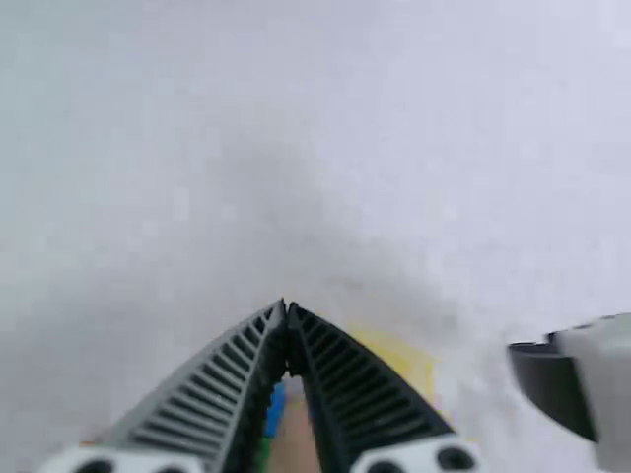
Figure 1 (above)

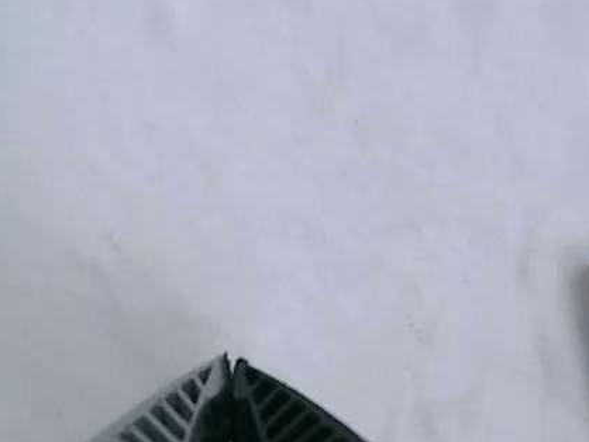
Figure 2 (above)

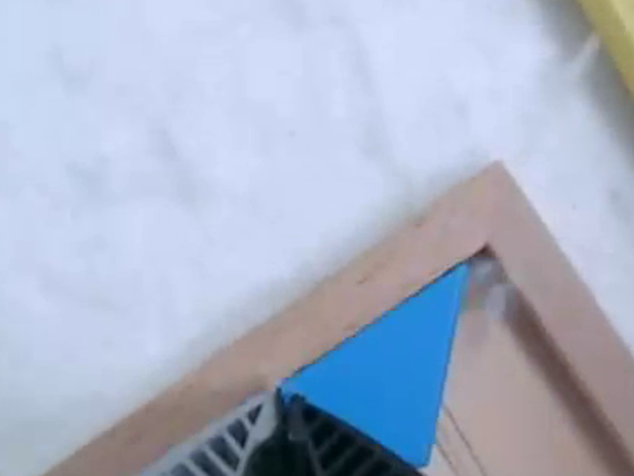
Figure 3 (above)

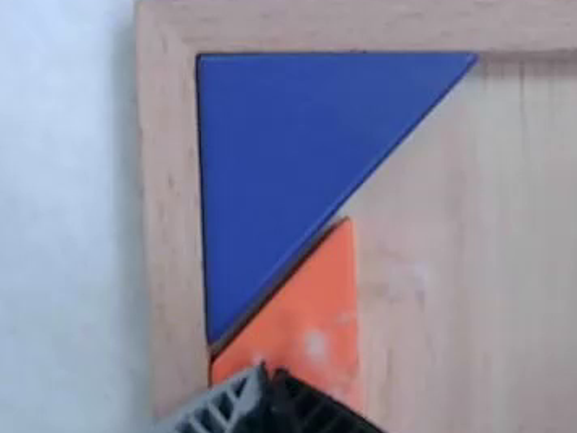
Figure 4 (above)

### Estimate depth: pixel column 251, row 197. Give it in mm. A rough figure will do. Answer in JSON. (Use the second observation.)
{"answer_mm": 128}

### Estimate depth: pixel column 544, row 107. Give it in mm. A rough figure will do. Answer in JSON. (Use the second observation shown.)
{"answer_mm": 128}

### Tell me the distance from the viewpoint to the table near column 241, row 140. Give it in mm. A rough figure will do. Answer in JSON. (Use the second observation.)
{"answer_mm": 129}

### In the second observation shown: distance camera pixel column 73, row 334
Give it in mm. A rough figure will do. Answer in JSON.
{"answer_mm": 131}

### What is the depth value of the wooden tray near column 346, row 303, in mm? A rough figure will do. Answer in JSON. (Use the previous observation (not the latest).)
{"answer_mm": 112}

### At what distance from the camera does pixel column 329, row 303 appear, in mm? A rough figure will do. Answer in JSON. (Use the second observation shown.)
{"answer_mm": 129}

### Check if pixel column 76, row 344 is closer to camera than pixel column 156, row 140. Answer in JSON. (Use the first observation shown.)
{"answer": true}

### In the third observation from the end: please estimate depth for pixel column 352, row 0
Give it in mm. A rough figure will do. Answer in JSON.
{"answer_mm": 128}

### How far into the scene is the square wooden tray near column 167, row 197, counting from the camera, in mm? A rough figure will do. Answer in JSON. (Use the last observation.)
{"answer_mm": 116}

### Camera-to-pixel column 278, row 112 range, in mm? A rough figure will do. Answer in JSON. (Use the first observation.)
{"answer_mm": 237}

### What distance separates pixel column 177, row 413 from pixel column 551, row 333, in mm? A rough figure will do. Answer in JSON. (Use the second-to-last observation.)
{"answer_mm": 56}

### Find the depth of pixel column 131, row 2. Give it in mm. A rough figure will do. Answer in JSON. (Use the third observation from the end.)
{"answer_mm": 129}

